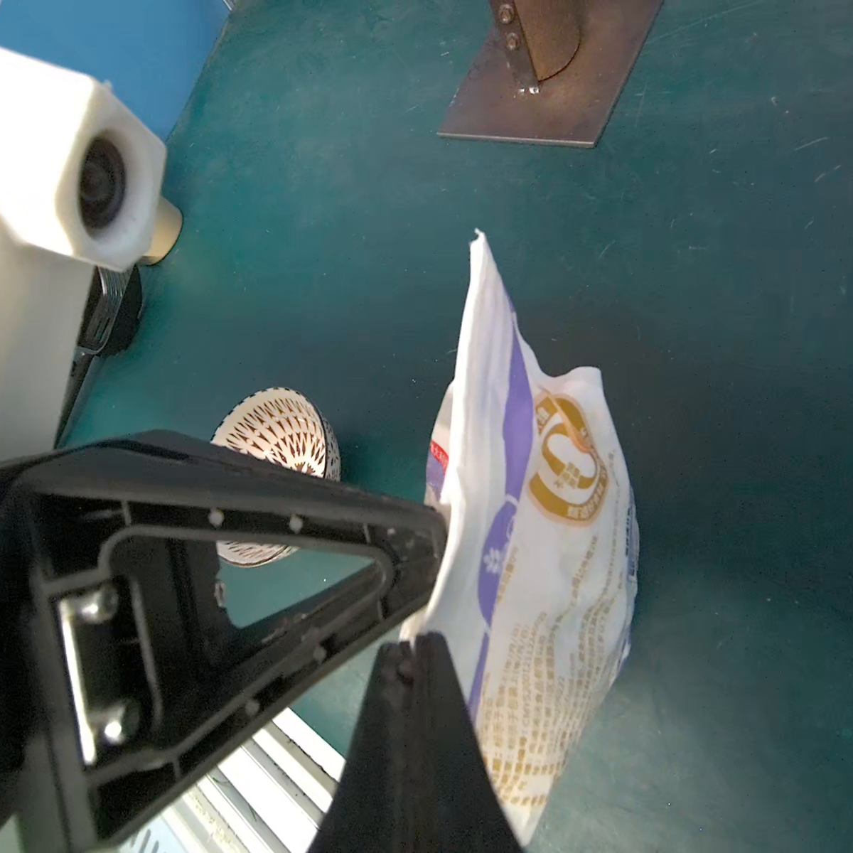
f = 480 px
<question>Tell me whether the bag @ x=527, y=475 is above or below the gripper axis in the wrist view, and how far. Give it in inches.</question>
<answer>Up: 0.3 in.</answer>
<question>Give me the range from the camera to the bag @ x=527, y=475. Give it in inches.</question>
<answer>~5.6 in.</answer>
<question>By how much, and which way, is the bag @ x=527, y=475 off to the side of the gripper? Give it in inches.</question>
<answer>Right: 1.6 in.</answer>
